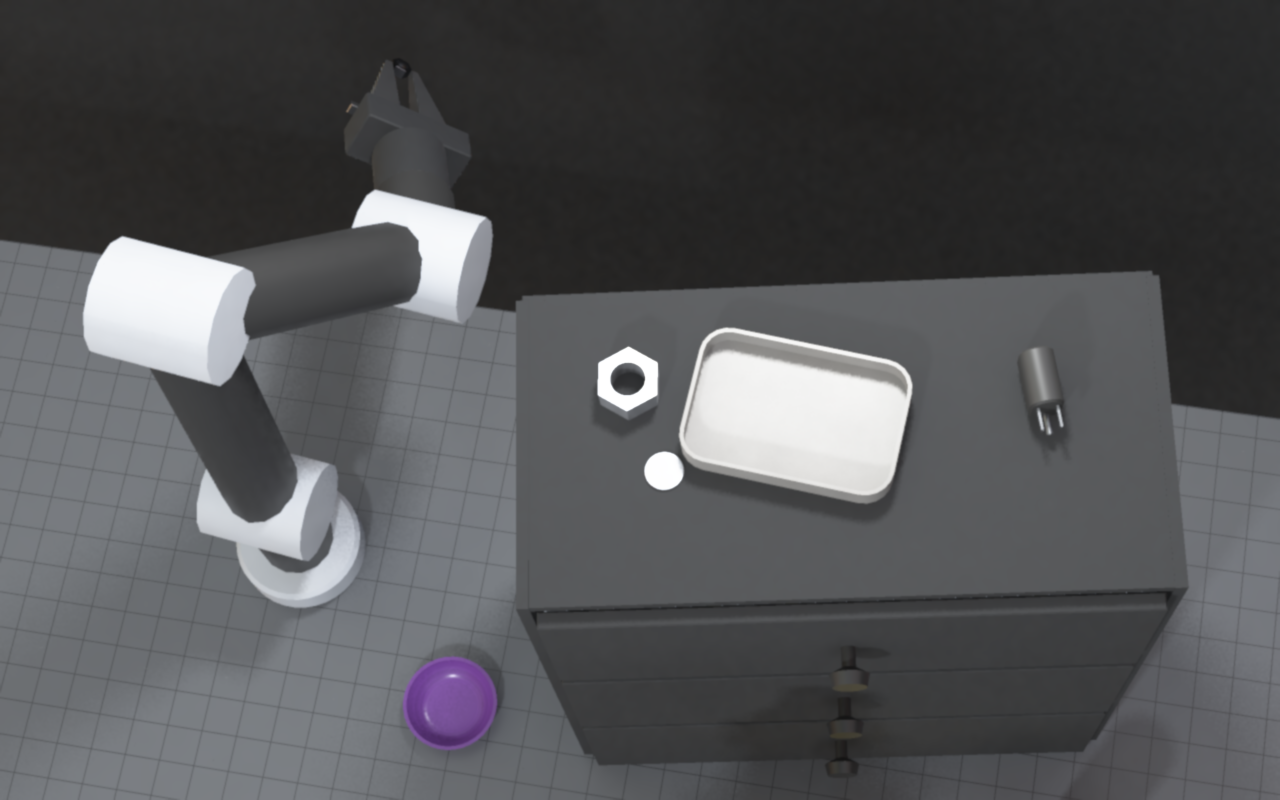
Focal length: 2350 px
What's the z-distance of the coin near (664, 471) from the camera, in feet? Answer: Roughly 5.1 feet.
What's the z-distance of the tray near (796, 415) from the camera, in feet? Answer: Roughly 5.1 feet.
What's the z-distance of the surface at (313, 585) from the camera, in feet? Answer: Roughly 6.7 feet.
